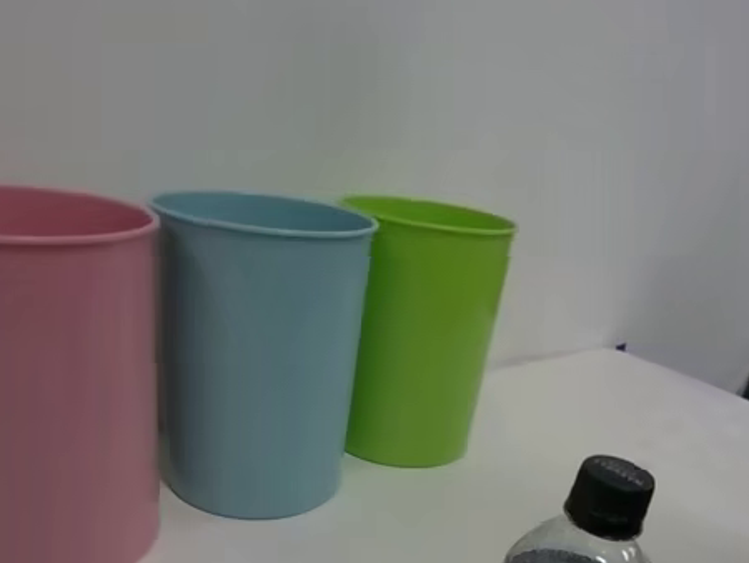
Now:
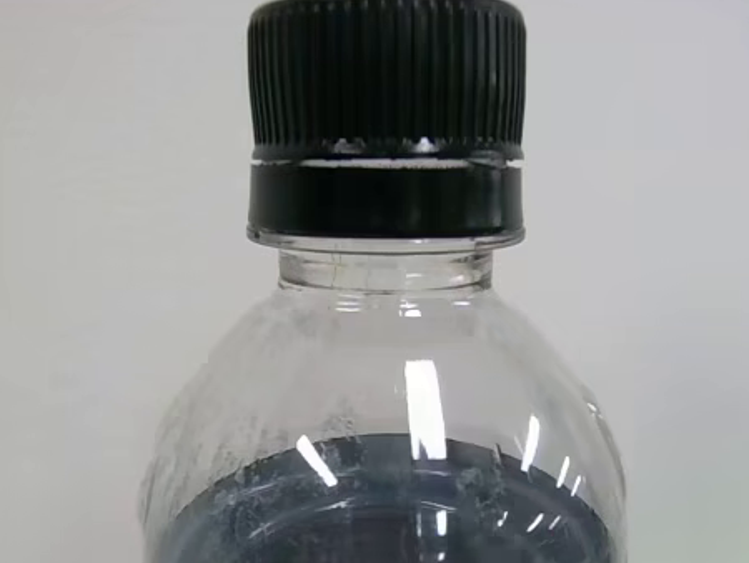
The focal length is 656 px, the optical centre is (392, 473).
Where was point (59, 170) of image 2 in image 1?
out of view
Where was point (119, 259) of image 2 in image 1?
out of view
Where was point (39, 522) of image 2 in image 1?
out of view
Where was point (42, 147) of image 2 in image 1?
out of view
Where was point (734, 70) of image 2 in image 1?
out of view
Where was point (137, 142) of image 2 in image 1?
out of view
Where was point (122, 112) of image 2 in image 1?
out of view
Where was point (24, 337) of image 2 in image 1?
out of view
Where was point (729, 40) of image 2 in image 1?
out of view
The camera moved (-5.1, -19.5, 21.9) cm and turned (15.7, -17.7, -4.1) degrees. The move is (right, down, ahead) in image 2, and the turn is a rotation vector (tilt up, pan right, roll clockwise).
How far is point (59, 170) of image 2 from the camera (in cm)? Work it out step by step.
Match in image 1: out of view, so can't triangulate
Depth ≈ 26.8 cm
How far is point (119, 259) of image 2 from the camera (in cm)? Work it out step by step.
Match in image 1: out of view, so can't triangulate
Depth ≈ 27.7 cm
